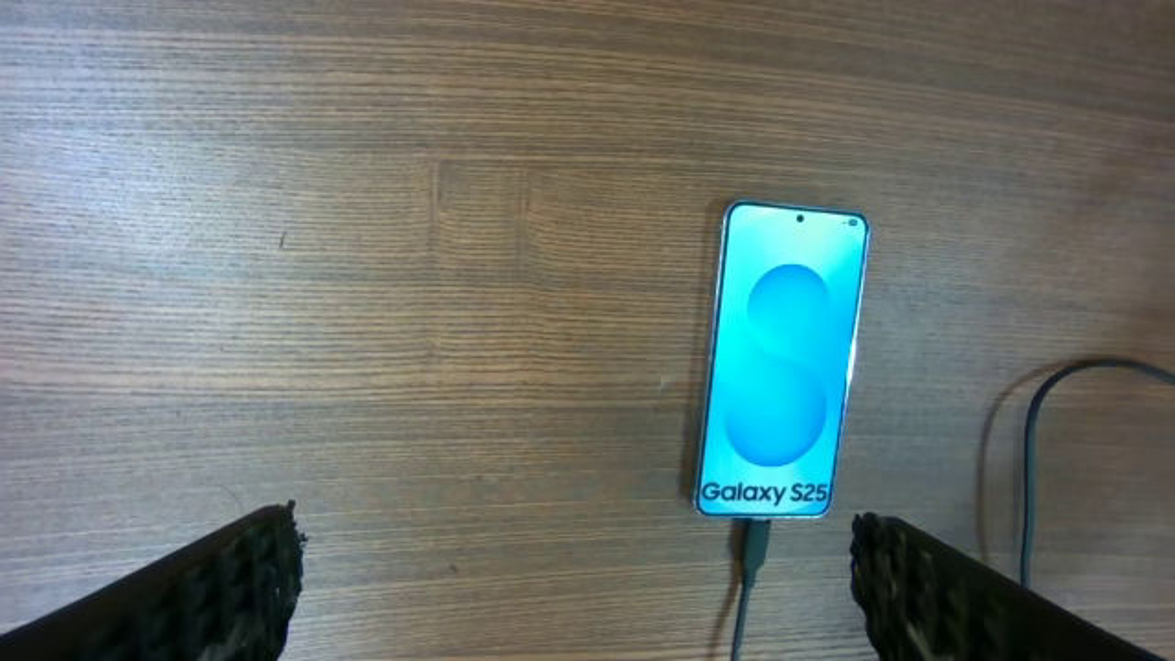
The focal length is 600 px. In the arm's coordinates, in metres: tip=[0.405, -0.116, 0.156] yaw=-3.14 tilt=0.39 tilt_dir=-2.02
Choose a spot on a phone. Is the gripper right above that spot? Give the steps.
Phone: pixel (794, 248)
Where the gripper would land: (518, 367)
Gap right in the image ≈ 0.122 m
Gap up in the image ≈ 0.053 m
Image right, in the arm's axes = (cos(yaw), sin(yaw)) = (cos(-3.14), sin(-3.14)) = (-1.000, -0.002)
Image up, in the arm's axes = (-sin(yaw), cos(yaw)) = (0.002, -1.000)
Move = gap right * image right + gap up * image up = 0.122 * (-1.000, -0.002) + 0.053 * (0.002, -1.000) = (-0.122, -0.053) m
Target = tip + move = (0.405, -0.116) + (-0.122, -0.053) = (0.283, -0.169) m
Length of the move = sqrt((-0.122)^2 + (-0.053)^2) = 0.133 m
Lined up (within 0.02 m)? 0.133 >= 0.02, so no
